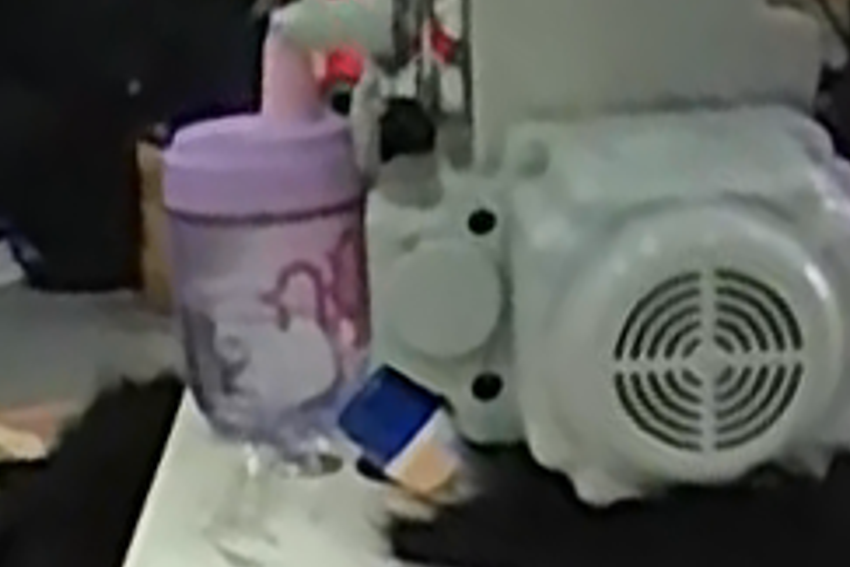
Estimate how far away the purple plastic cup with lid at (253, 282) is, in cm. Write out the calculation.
Opposite edges: (261, 115), (275, 448)
True size ≈ 13.1 cm
Size in pixels = sqrt((275 - 261)^2 + (448 - 115)^2) = 333 px
Focal length ≈ 2220 px
Depth = focal length * true size / size in pixels = 2220 * 13.1 / 333 = 87.3 cm
